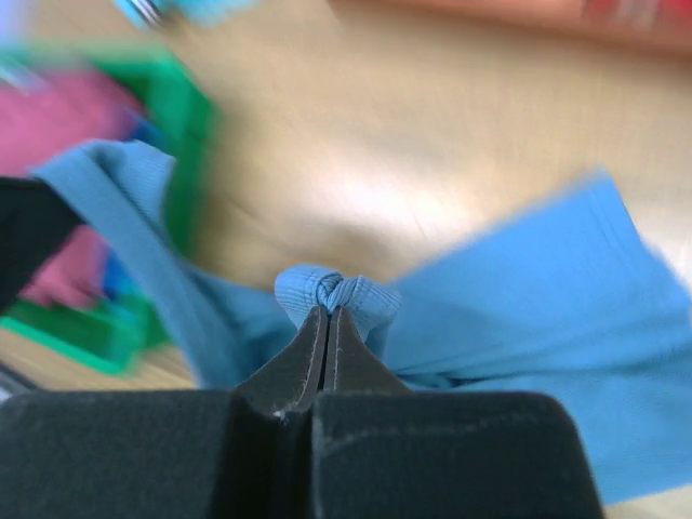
Depth estimate for pixel <279, 227>, please. (Unit: centimetres)
Answer: 35.0 cm.
Which of pixel <370, 140> and pixel <648, 393> is at the front, depth-wise?
Answer: Pixel <648, 393>.
Give me the depth of pixel <337, 200>. (Unit: centimetres)
Answer: 33.0 cm.
What distance separates pixel <369, 131> from the camera? (Unit: centimetres)
Answer: 32.3 cm.
